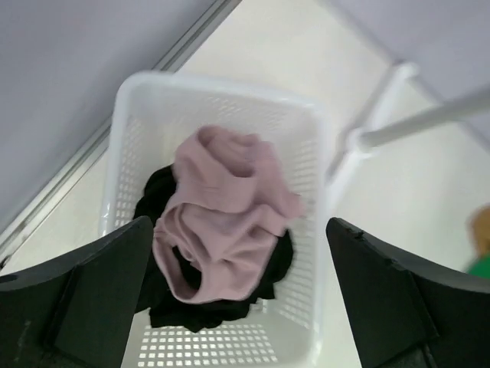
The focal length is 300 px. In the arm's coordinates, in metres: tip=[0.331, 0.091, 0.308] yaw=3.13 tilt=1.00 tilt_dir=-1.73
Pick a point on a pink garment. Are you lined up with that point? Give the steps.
Pink garment: at (227, 214)
Going straight down, the gripper lands at: (207, 222)
Gap right in the image: about 0.022 m
Gap up in the image: about 0.010 m
Image right, in the arm's axes = (cos(yaw), sin(yaw)) = (cos(3.13), sin(3.13)) = (-1.000, 0.012)
Image up, in the arm's axes = (-sin(yaw), cos(yaw)) = (-0.012, -1.000)
Move = gap right * image right + gap up * image up = 0.022 * (-1.000, 0.012) + 0.010 * (-0.012, -1.000) = (-0.022, -0.010) m
Goal = tip + move = (0.331, 0.091) + (-0.022, -0.010) = (0.309, 0.081) m
Length of the move = sqrt((-0.022)^2 + (-0.010)^2) = 0.024 m
Lined up (within 0.02 m)? 0.024 >= 0.02, so no
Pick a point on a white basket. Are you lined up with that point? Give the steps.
White basket: at (161, 106)
Going straight down, the gripper lands at: (207, 222)
Gap right in the image: about -0.057 m
Gap up in the image: about 0.150 m
Image right, in the arm's axes = (cos(yaw), sin(yaw)) = (cos(3.13), sin(3.13)) = (-1.000, 0.012)
Image up, in the arm's axes = (-sin(yaw), cos(yaw)) = (-0.012, -1.000)
Move = gap right * image right + gap up * image up = -0.057 * (-1.000, 0.012) + 0.150 * (-0.012, -1.000) = (0.055, -0.151) m
Goal = tip + move = (0.331, 0.091) + (0.055, -0.151) = (0.386, -0.060) m
Length of the move = sqrt(0.055^2 + (-0.151)^2) = 0.161 m
Lined up (within 0.02 m)? 0.161 >= 0.02, so no
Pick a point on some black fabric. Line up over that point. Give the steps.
Black fabric: at (167, 310)
Going straight down, the gripper lands at: (207, 222)
Gap right in the image: about -0.040 m
Gap up in the image: about -0.113 m
Image right, in the arm's axes = (cos(yaw), sin(yaw)) = (cos(3.13), sin(3.13)) = (-1.000, 0.012)
Image up, in the arm's axes = (-sin(yaw), cos(yaw)) = (-0.012, -1.000)
Move = gap right * image right + gap up * image up = -0.040 * (-1.000, 0.012) + (-0.113) * (-0.012, -1.000) = (0.041, 0.113) m
Goal = tip + move = (0.331, 0.091) + (0.041, 0.113) = (0.372, 0.204) m
Length of the move = sqrt(0.041^2 + 0.113^2) = 0.120 m
Lined up before moving (within 0.02 m)? 0.120 >= 0.02, so no
